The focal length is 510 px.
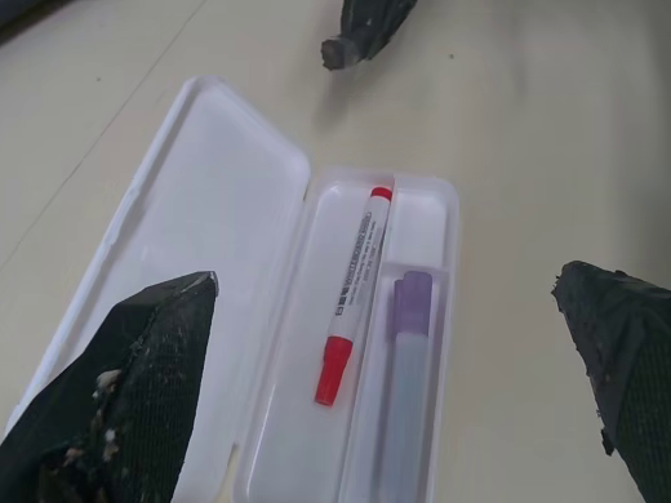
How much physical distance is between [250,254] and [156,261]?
0.062 m

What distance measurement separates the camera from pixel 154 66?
0.424 m

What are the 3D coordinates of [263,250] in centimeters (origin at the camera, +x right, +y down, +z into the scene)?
(-4.1, 0.0, 29.4)

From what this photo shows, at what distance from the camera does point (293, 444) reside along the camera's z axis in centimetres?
24.8

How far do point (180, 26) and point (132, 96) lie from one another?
9.2 cm

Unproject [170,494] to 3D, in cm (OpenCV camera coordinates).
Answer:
(-2.4, 3.6, 7.7)

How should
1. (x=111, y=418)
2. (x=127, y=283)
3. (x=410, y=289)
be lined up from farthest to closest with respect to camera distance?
(x=410, y=289), (x=127, y=283), (x=111, y=418)

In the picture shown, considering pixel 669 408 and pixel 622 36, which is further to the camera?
pixel 622 36

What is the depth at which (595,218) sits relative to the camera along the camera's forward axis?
302 millimetres

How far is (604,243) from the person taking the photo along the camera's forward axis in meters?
0.293

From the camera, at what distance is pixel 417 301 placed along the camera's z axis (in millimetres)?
271

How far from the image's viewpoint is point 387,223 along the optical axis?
12.13 inches

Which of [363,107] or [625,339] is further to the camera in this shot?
[363,107]

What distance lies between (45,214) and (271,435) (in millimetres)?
223

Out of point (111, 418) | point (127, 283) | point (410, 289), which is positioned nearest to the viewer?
point (111, 418)

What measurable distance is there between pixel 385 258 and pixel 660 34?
0.302 metres

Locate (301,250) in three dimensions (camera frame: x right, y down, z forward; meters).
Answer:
(-0.020, 0.000, 0.305)

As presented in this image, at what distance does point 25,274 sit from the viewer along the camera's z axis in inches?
12.74

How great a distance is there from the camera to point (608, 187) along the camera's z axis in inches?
12.36

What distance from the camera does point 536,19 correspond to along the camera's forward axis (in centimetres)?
40.3

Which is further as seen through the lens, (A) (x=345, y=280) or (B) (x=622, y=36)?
(B) (x=622, y=36)

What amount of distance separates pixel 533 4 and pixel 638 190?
19.8 centimetres

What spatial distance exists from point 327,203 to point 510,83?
0.169 metres
